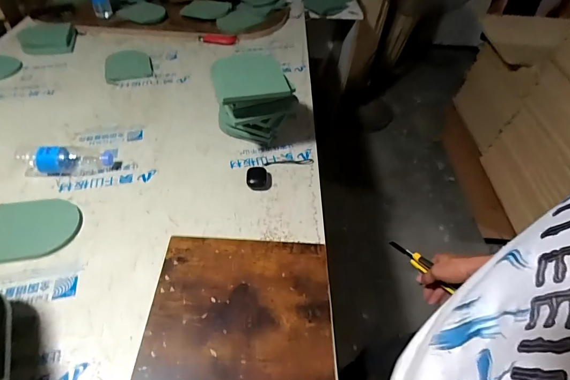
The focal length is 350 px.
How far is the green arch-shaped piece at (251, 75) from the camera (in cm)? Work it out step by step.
Endpoints: (211, 80), (284, 74)
True size ~ 18.8 cm
Apparent size = sqrt((284 - 211)**2 + (80 - 74)**2) = 73 px
Depth = focal length * true size / apparent size = 350 * 18.8 / 73 = 90.1 cm
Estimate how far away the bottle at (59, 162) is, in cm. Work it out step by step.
Endpoints: (15, 158), (115, 158)
True size ~ 24.1 cm
Apparent size = 115 - 15 = 100 px
Depth = focal length * true size / apparent size = 350 * 24.1 / 100 = 84.3 cm
